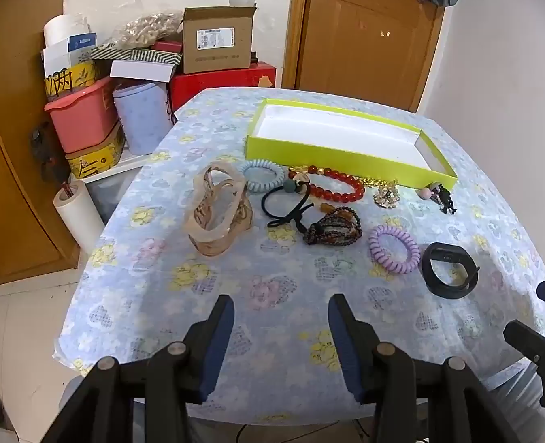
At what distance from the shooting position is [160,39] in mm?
595

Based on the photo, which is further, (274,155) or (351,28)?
(351,28)

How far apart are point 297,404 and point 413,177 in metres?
0.276

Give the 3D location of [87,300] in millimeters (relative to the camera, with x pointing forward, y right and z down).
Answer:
(151, -148, 60)

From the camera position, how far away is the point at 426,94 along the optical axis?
3.960ft

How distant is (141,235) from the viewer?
20.3 centimetres

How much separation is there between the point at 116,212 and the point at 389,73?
140.0 cm

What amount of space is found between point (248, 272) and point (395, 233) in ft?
0.471

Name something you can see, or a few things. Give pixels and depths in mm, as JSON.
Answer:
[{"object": "lime-green tray", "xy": [348, 157], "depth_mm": 272}]

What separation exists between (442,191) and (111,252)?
1.215 feet

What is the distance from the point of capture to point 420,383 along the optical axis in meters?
0.057

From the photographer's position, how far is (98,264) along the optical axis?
17.5 cm

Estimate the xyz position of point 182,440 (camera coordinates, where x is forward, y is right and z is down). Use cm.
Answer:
(3.9, -2.2, 5.1)

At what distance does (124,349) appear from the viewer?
0.428 ft

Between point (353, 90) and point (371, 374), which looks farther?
point (353, 90)

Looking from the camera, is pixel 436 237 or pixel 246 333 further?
pixel 436 237

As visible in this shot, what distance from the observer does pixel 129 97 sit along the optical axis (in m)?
0.628

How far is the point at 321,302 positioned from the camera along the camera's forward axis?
6.70 inches
